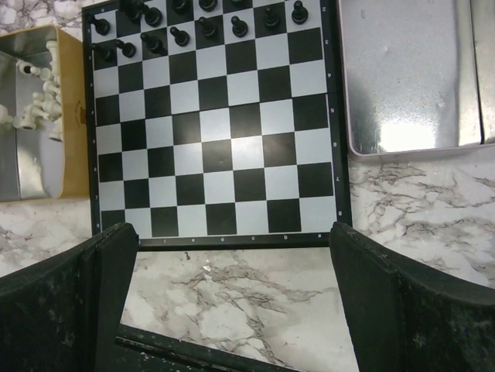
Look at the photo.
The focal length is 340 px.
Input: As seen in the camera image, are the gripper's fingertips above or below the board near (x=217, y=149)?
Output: In the camera image, the gripper's fingertips are below the board near (x=217, y=149).
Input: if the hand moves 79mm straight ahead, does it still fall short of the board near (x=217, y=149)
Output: yep
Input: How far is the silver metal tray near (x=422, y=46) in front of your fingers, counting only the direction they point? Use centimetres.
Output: 21.1cm or so.
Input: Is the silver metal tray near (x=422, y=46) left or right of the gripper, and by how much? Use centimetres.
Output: Looks like 16.9cm to the right.
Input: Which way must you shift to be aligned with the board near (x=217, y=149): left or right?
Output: Pretty sure it's left.
